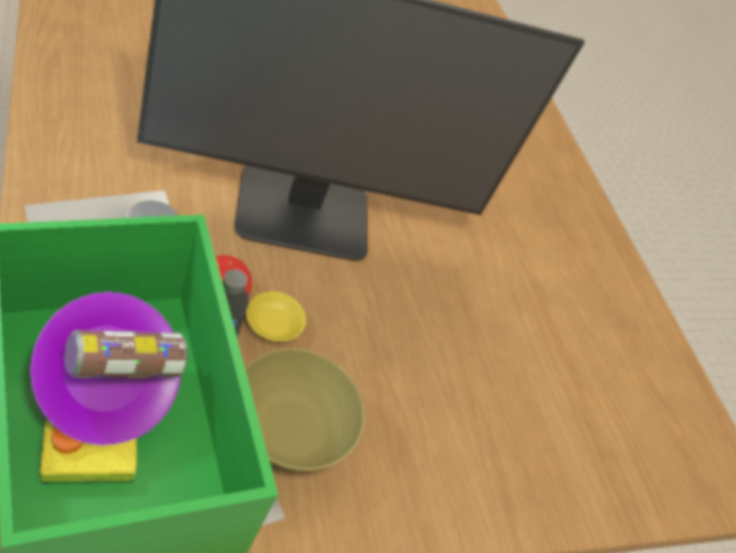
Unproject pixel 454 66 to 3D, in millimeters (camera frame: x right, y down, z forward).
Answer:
(119, -288, 1083)

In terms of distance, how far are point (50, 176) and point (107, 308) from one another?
35.0 centimetres

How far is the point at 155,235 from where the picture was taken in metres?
0.999

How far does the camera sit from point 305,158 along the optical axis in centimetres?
120.9

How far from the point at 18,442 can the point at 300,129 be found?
1.865ft

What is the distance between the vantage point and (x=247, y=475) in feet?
2.862

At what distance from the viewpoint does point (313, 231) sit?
127.5cm

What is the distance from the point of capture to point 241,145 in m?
1.187

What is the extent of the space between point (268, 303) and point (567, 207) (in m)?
0.661

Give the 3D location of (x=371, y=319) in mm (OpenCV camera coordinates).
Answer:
(5, 65, 1214)

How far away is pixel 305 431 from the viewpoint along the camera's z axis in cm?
105.8

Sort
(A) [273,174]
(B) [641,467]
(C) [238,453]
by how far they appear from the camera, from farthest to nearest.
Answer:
1. (A) [273,174]
2. (B) [641,467]
3. (C) [238,453]

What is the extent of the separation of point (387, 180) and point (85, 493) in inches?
24.80

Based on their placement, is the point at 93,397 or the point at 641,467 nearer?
the point at 93,397

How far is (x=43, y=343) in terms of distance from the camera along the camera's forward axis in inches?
35.71

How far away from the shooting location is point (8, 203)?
113.8 cm

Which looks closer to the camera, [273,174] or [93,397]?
[93,397]
